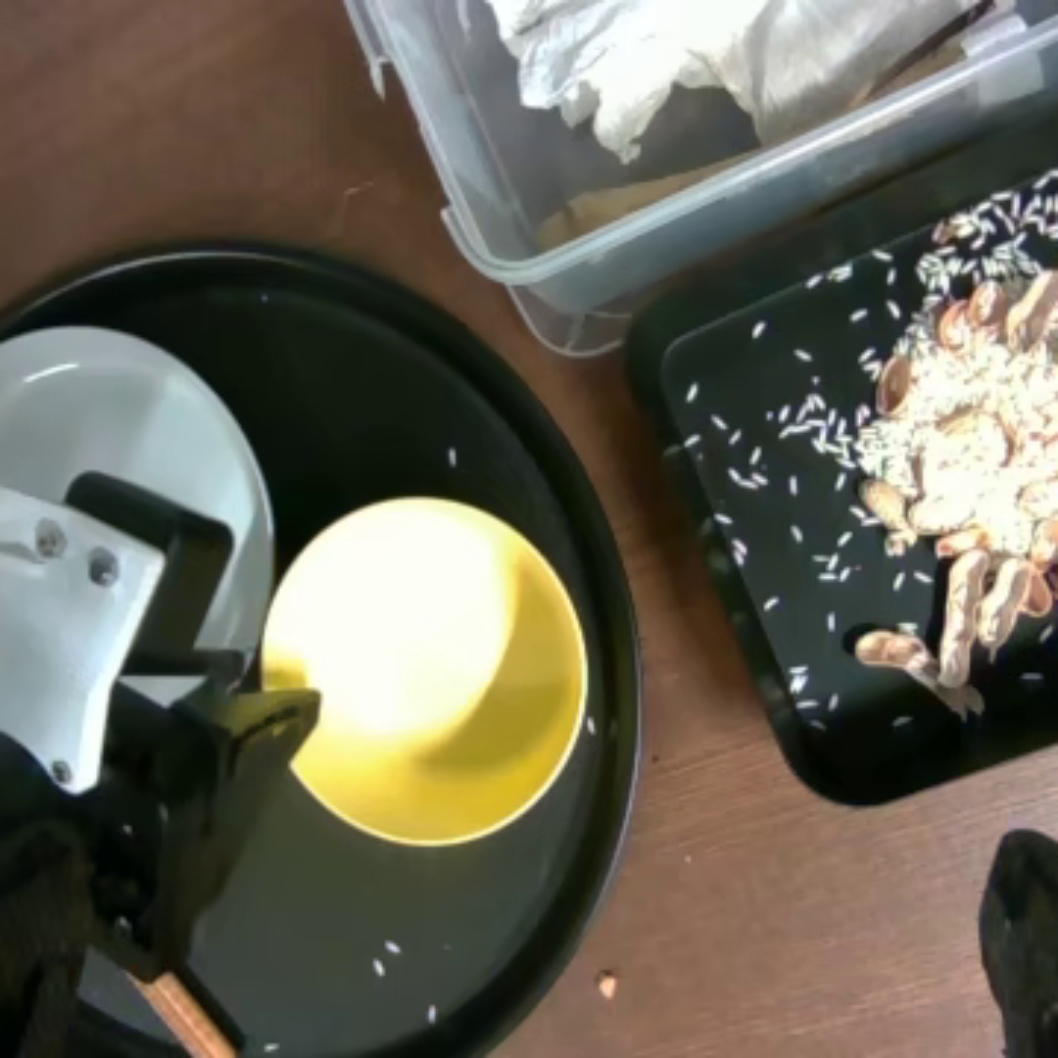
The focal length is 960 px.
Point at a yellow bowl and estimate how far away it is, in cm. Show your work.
Position in the image: (424, 618)
Opposite edges: (371, 506), (484, 834)
Span in pixels = √((484 - 371)² + (834 - 506)²) = 347 px
Physical span ≈ 12.5 cm
Distance = focal length · physical span / span in pixels = 960 · 12.5 / 347 = 34.6 cm
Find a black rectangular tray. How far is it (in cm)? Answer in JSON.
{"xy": [756, 339], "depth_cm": 35.5}
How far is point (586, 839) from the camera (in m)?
0.365
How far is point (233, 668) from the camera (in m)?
0.360
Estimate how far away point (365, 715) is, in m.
0.367
